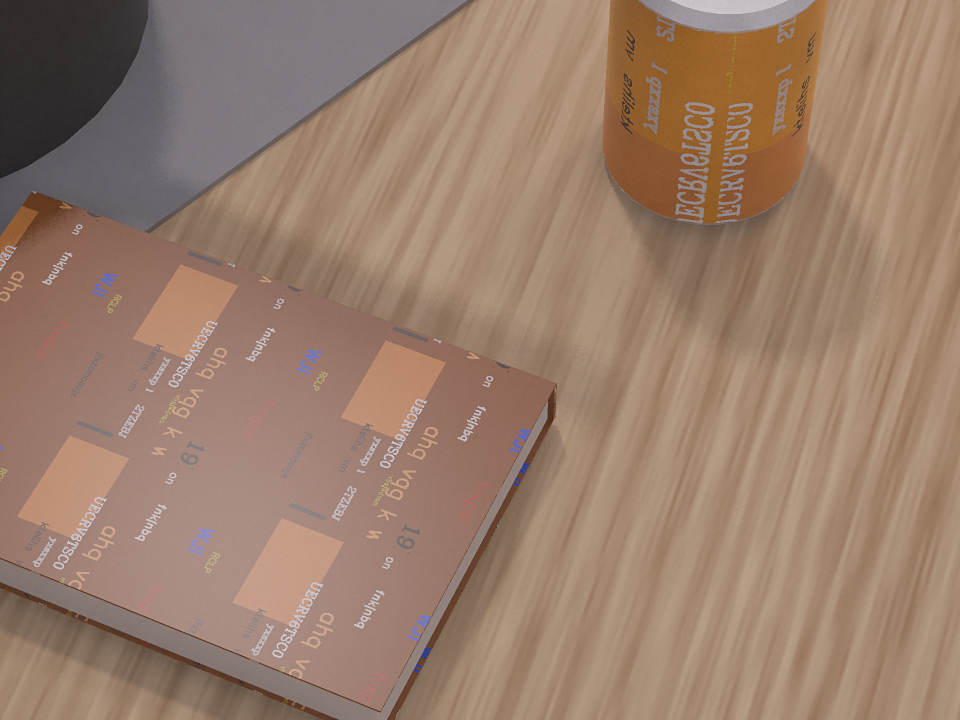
Where along the depth axis is the book at (243, 463), counting from the camera in inches? Roughly is fine.
=> Approx. 37 inches.
Where along the depth axis is point (908, 497), counting from the camera in inches? Roughly is fine.
=> Approx. 38 inches.
Where along the depth axis is point (30, 96), counting from the camera in inches? Roughly is fine.
=> Approx. 40 inches.
Where along the depth axis is point (176, 265), counting from the camera in inches? Roughly is fine.
=> Approx. 39 inches.
Where along the depth axis is point (460, 398), counting from the camera in inches? Roughly is fine.
=> Approx. 38 inches.
Where along the depth axis is point (205, 68), counting from the camera in inches? Roughly is fine.
=> Approx. 42 inches.
Taking 86 inches as the threshold, is point (338, 488) beyond it from the camera? Return a boolean.
=> False
